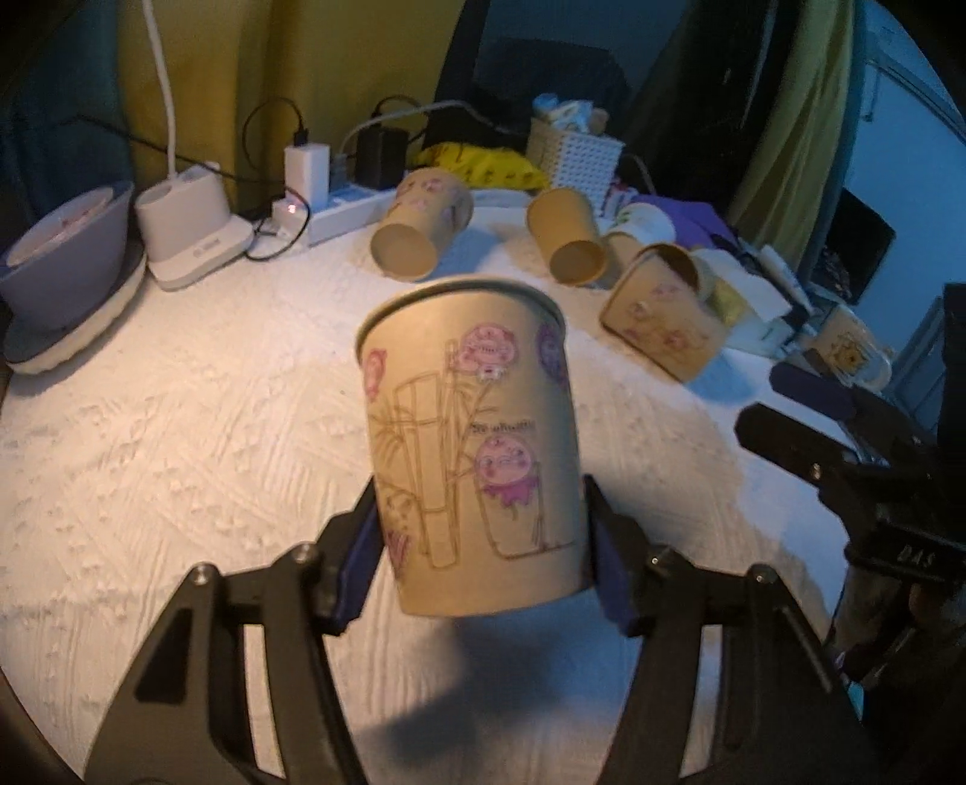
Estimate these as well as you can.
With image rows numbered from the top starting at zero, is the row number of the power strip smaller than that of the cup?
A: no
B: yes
B: yes
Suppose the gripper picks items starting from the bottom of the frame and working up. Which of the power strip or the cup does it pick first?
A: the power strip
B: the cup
B: the cup
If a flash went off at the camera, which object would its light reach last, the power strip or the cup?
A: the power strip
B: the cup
A: the power strip
